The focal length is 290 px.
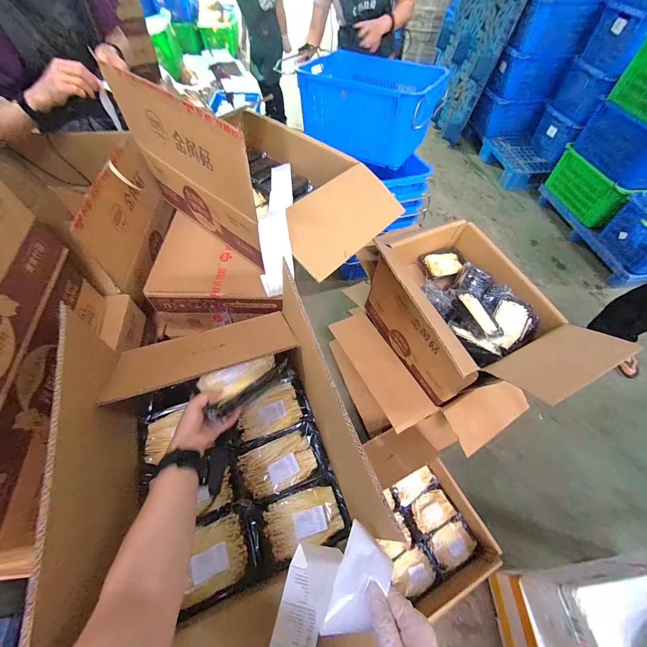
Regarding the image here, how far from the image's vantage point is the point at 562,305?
77.62 inches

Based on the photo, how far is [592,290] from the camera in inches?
83.09

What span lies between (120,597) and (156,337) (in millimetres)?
673

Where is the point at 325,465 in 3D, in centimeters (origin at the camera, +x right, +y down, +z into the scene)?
(0.5, 30.3, 61.6)

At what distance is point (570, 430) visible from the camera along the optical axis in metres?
1.432

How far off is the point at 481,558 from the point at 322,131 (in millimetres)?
1990

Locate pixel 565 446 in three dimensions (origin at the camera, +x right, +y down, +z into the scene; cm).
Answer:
(115.1, 58.7, 136.7)

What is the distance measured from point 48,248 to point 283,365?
48.0 centimetres

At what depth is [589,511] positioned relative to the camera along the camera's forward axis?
1.198 meters

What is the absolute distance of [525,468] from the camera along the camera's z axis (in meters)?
1.297

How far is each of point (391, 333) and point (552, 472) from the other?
3.234 feet

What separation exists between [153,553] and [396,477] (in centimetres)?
92.9

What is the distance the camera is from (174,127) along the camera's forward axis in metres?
0.651

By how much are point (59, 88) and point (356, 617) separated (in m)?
1.211

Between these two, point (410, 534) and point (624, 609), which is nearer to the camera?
point (624, 609)

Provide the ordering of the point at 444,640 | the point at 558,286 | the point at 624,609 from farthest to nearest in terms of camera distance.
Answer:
the point at 558,286
the point at 444,640
the point at 624,609

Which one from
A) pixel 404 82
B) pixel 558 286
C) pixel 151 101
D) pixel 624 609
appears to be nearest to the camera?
pixel 151 101

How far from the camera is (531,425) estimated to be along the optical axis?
1.407m

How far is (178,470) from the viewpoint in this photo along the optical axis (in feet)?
1.495

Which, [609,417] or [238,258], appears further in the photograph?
[609,417]

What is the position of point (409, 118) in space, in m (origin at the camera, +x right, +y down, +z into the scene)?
(0.389, -0.930, 1.305)

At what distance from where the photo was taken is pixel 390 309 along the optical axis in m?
1.119

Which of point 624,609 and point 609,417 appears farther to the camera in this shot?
point 609,417
